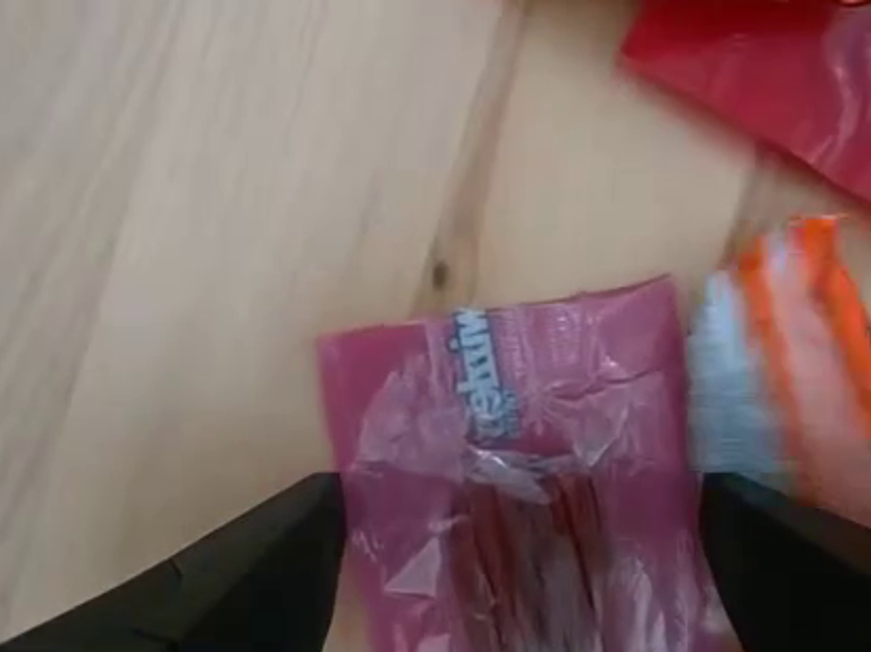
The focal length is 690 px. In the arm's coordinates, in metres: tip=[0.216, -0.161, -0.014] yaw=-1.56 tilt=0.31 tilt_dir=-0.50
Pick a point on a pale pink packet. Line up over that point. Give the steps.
Pale pink packet: pixel (526, 496)
Going straight down, the gripper lands at: (520, 506)
Gap right in the image ≈ -0.001 m
Gap up in the image ≈ 0.003 m
Image right, in the arm's axes = (cos(yaw), sin(yaw)) = (cos(-1.56), sin(-1.56)) = (0.011, -1.000)
Image up, in the arm's axes = (-sin(yaw), cos(yaw)) = (1.000, 0.011)
Move = gap right · image right + gap up · image up = -0.001 · (0.011, -1.000) + 0.003 · (1.000, 0.011) = (0.003, 0.001) m
Goal = tip + move = (0.216, -0.161) + (0.003, 0.001) = (0.219, -0.160) m
Length of the move = √(0.003² + 0.001²) = 0.003 m
Already lined up (within 0.02 m)? 0.003 < 0.02, so yes
